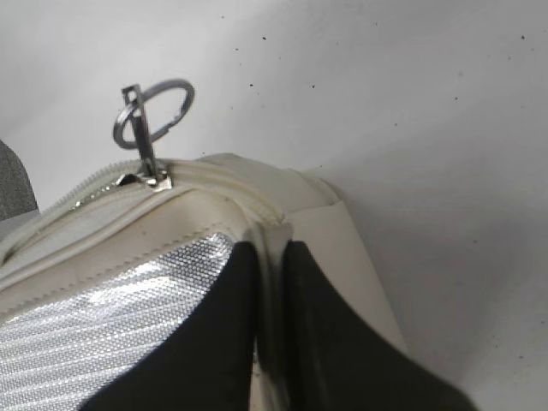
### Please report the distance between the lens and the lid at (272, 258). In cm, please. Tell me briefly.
10.9 centimetres, roughly.

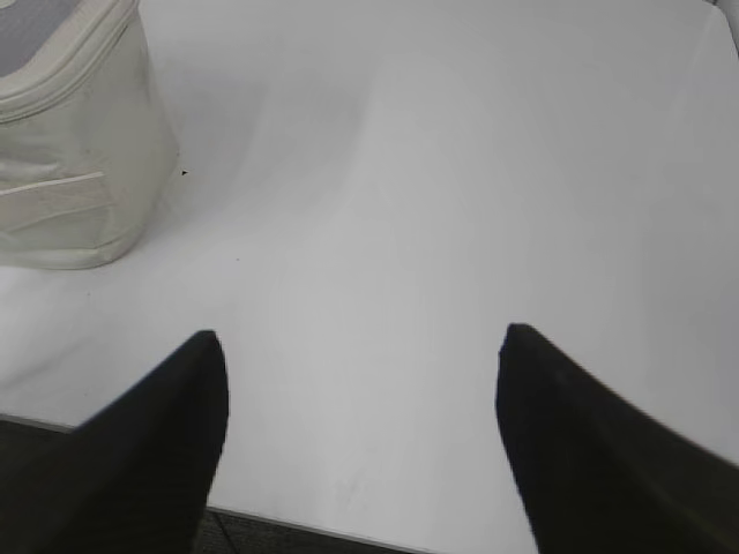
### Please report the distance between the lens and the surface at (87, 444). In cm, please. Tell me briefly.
7.8 centimetres, roughly.

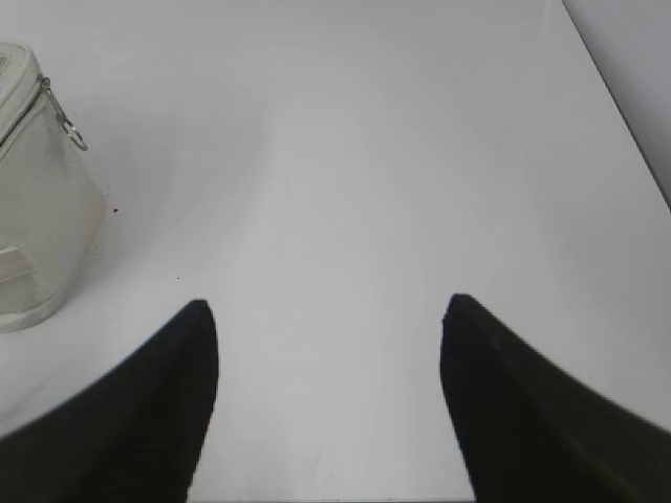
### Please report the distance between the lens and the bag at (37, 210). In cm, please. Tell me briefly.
31.4 centimetres, roughly.

